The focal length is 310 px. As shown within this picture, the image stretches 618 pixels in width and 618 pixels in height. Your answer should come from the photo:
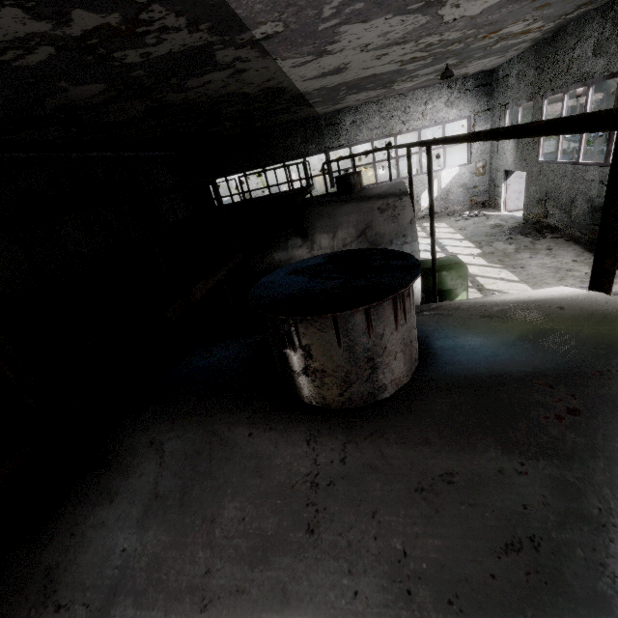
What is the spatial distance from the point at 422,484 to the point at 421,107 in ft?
67.2

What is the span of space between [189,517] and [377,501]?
693mm

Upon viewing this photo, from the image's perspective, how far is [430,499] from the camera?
3.30ft

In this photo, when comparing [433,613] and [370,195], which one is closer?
[433,613]

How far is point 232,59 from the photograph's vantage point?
21.2 feet

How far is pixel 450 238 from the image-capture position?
48.6 ft

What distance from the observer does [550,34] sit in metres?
11.1

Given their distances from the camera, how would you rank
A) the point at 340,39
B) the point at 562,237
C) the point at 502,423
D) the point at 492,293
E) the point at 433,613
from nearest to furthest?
the point at 433,613 → the point at 502,423 → the point at 340,39 → the point at 492,293 → the point at 562,237

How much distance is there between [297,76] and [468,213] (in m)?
13.5

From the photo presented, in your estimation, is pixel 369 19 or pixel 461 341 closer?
pixel 461 341

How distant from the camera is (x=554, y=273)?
378 inches

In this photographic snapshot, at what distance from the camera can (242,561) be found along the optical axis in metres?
1.03

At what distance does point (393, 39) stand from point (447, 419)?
966 cm

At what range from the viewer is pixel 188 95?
8.16m

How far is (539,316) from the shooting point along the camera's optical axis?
5.14 feet

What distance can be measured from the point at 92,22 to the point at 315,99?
10.5 meters

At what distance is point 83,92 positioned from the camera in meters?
6.32

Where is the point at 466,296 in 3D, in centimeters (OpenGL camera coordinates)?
(461, 35, -902)

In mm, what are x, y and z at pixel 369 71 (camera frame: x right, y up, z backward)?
(2010, 7894, -10289)

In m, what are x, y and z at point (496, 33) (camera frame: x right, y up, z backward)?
(5.65, 8.29, -9.29)

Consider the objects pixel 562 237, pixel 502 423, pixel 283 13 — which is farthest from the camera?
pixel 562 237

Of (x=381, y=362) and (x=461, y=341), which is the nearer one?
(x=381, y=362)

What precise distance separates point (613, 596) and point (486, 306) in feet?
4.22
